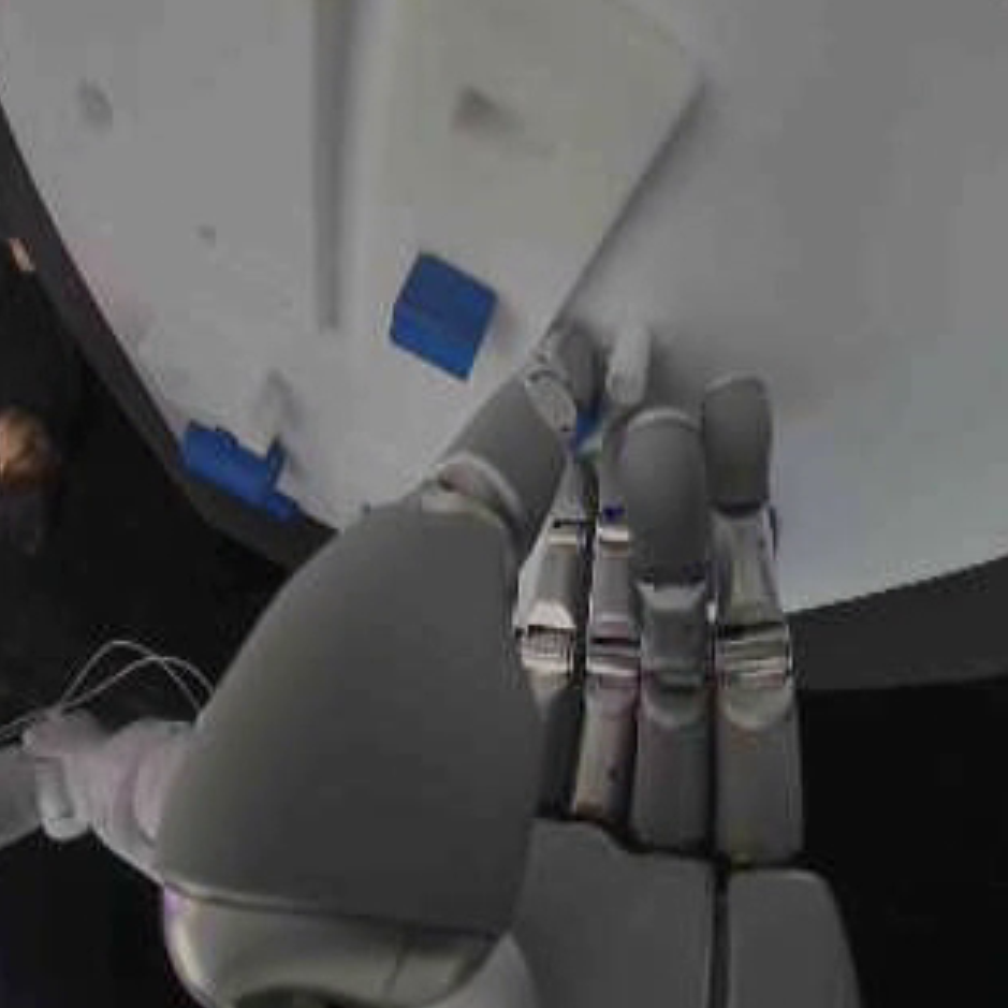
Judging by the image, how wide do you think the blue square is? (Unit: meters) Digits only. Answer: 0.021
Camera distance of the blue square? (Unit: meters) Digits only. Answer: 0.091
